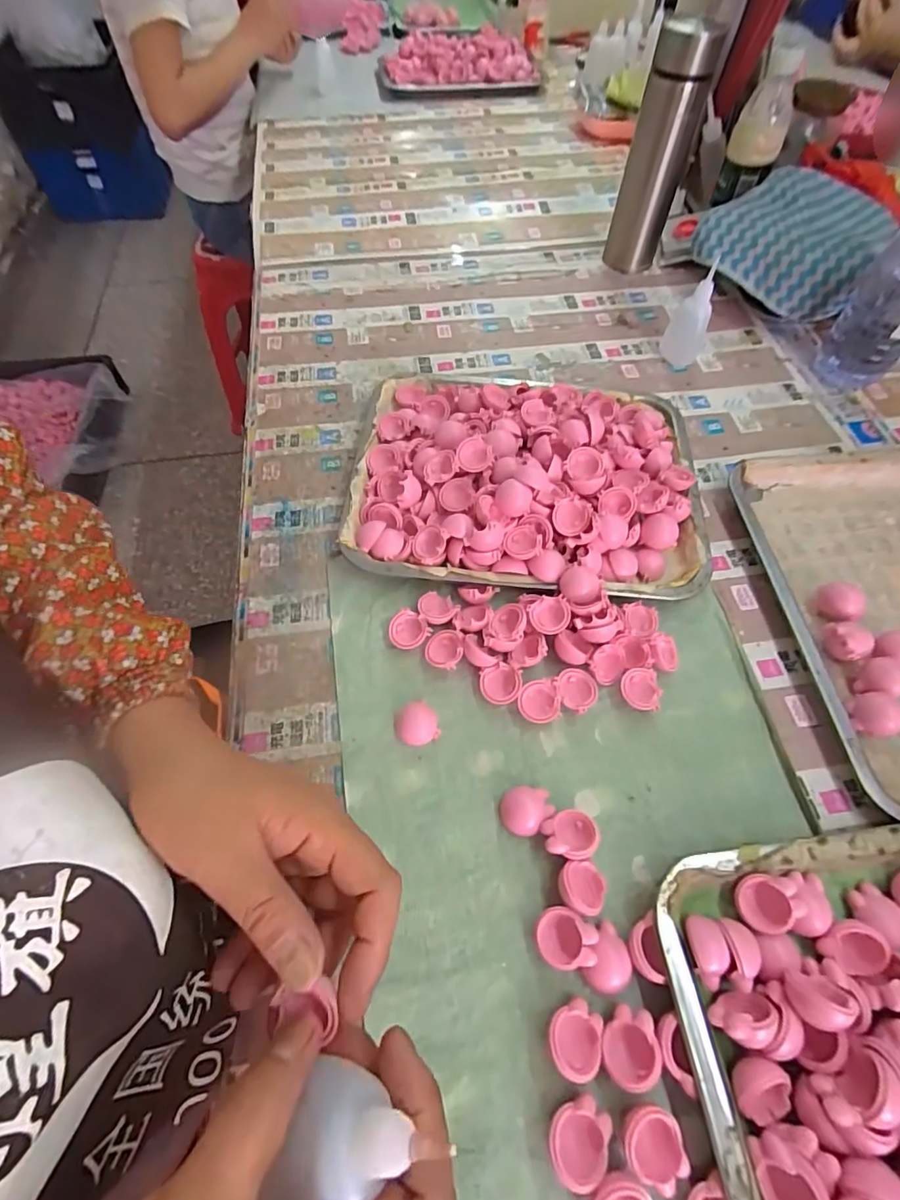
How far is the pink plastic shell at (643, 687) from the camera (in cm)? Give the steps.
Endpoints: (641, 667), (641, 711)
Actual size ≈ 3.2 cm
Size in the image = 711 - 667 = 44 px
Focal length ≈ 510 px
Depth = focal length · actual size / size in the image = 510 · 3.2 / 44 = 37.1 cm
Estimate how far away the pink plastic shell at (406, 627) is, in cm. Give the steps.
Endpoints: (387, 630), (430, 630)
Actual size ≈ 3.3 cm
Size in the image = 430 - 387 = 43 px
Depth = focal length · actual size / size in the image = 510 · 3.3 / 43 = 39.1 cm
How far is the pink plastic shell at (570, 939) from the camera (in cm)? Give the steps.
Endpoints: (563, 906), (563, 972)
Actual size ≈ 3.7 cm
Size in the image = 972 - 906 = 66 px
Depth = focal length · actual size / size in the image = 510 · 3.7 / 66 = 28.6 cm
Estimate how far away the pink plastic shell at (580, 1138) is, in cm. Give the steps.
Endpoints: (585, 1093), (572, 1194)
Actual size ≈ 5.0 cm
Size in the image = √((585 - 572)² + (1194 - 1093)²) = 102 px
Depth = focal length · actual size / size in the image = 510 · 5.0 / 102 = 25.0 cm
